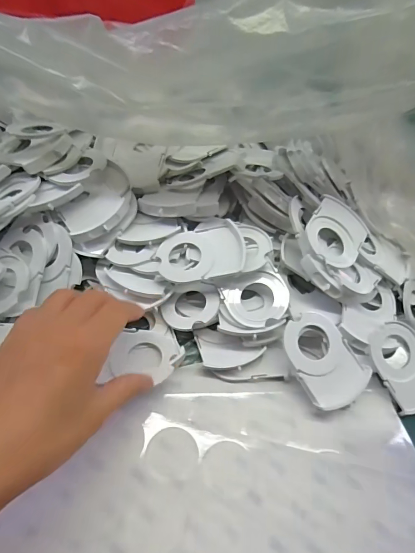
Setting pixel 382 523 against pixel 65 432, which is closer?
pixel 65 432

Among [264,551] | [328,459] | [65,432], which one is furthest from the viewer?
[328,459]

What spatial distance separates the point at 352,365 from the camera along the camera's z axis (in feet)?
1.015

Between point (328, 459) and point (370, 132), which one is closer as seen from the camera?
point (328, 459)

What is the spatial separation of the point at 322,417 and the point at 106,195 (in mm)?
271

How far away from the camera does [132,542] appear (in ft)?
0.796

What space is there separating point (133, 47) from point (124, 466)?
0.295 metres

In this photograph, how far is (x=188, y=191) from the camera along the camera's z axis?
1.167ft

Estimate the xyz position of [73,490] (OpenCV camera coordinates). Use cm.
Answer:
(-9.5, 15.2, 25.6)

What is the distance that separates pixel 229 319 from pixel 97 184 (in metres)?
0.172

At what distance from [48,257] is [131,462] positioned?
0.608 feet

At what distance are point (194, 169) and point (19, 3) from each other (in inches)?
17.78

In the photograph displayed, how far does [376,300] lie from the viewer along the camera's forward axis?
34.6cm

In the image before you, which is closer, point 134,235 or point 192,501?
point 192,501

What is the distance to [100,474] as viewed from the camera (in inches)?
10.38

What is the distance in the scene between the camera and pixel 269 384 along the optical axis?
317 mm

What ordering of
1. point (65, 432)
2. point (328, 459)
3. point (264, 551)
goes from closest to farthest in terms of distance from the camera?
1. point (65, 432)
2. point (264, 551)
3. point (328, 459)

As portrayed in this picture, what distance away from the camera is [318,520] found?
25.9cm

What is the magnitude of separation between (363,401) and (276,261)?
14.4cm

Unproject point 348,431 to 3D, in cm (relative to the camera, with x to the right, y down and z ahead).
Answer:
(11.5, 12.7, 29.7)

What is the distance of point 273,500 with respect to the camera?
26.4 centimetres

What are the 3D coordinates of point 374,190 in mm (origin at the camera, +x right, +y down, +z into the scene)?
(173, -90, 375)

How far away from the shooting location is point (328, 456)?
28.5cm
